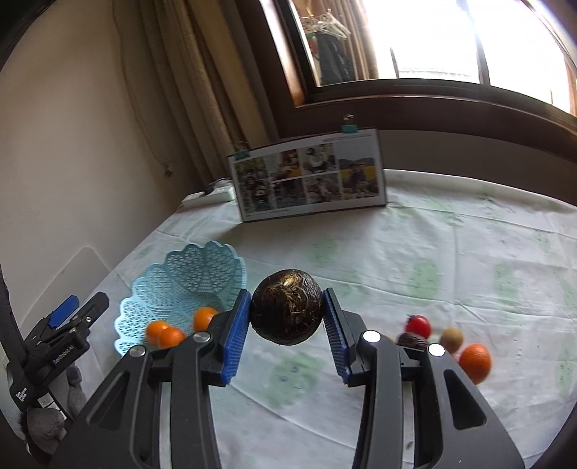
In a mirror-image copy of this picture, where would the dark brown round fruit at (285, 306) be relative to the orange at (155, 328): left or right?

Left.

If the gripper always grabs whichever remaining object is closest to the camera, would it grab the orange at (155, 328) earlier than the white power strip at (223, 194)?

Yes.

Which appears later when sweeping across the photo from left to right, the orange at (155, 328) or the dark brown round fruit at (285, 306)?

The dark brown round fruit.

